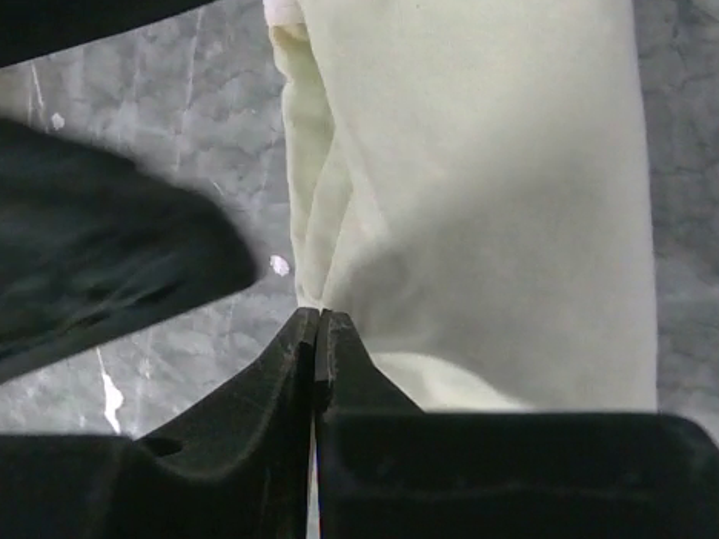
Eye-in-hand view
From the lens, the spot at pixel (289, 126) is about 16.5 cm away.
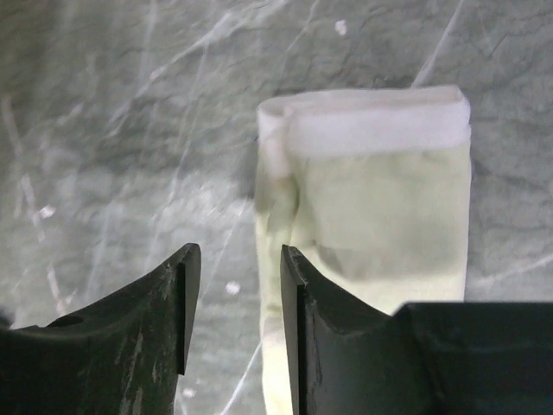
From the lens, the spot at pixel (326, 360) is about 6.2 cm away.
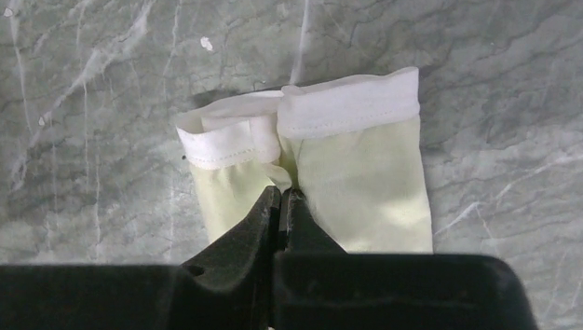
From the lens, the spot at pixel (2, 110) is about 16.7 cm away.
